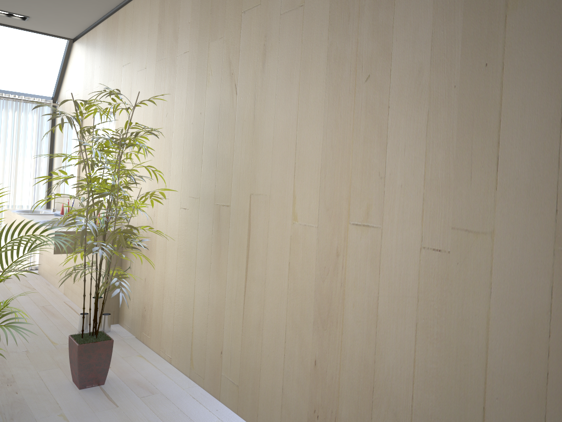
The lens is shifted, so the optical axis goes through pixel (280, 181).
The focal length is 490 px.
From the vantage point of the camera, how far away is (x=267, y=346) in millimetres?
2396

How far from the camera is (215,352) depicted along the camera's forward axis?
278 centimetres

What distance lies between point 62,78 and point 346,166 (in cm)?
500

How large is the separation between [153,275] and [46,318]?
1.26 m

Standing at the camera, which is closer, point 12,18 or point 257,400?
point 257,400

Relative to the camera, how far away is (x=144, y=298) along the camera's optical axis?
363 cm

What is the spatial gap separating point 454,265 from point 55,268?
4.73 meters

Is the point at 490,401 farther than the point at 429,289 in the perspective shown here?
No

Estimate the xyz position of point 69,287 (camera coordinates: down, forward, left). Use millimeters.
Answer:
(1027, 4746, 2067)

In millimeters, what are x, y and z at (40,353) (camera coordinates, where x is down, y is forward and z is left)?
(1156, 3274, 1622)

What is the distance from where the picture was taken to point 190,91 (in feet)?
10.5

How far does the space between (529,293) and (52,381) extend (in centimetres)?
265

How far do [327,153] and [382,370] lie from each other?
2.95ft

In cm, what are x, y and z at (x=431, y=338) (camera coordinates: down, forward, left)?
(54, 167, -52)

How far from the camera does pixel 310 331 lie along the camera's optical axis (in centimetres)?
215

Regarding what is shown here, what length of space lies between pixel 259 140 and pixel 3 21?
13.2ft

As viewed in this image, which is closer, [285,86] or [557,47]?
[557,47]

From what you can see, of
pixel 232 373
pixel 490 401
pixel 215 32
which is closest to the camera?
pixel 490 401

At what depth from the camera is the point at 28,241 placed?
2484 millimetres

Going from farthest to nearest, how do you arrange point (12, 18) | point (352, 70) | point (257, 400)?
point (12, 18) → point (257, 400) → point (352, 70)

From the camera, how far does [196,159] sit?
308cm

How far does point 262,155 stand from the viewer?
251 cm

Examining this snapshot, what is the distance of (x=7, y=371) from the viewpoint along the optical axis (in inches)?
116
